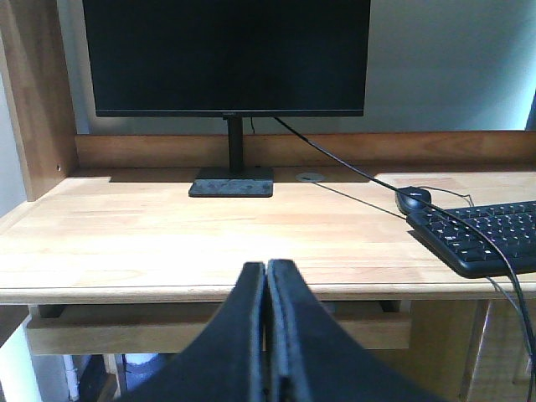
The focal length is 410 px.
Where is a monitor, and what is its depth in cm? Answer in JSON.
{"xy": [226, 59], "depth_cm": 79.6}
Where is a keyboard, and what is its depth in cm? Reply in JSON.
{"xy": [468, 250], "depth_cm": 57.3}
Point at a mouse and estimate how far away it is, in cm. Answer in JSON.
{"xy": [414, 198], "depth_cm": 71.0}
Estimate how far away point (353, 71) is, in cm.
80.3
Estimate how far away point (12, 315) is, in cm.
64.6
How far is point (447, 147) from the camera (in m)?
1.024
